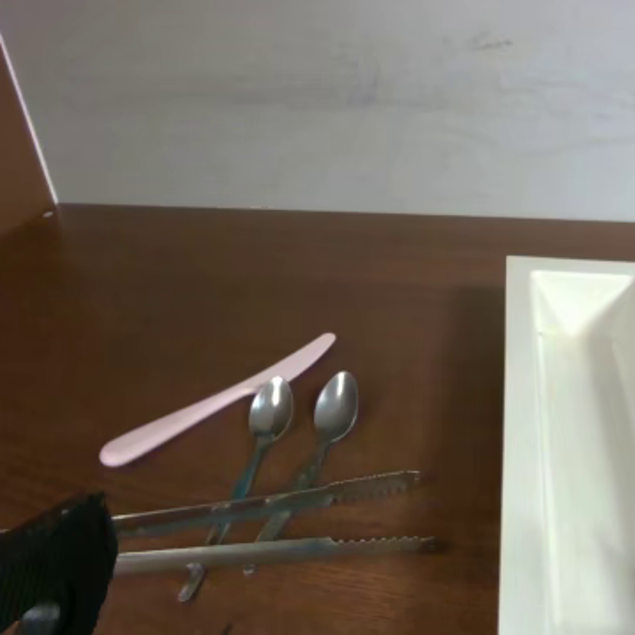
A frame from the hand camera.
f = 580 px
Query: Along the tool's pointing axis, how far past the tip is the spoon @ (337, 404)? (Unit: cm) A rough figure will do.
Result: Estimated 22cm.
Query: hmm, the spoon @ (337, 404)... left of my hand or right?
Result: It's left for the spoon @ (337, 404).
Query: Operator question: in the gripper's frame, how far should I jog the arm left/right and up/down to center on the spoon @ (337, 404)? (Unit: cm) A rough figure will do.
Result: It's 3cm to the left and 13cm down.
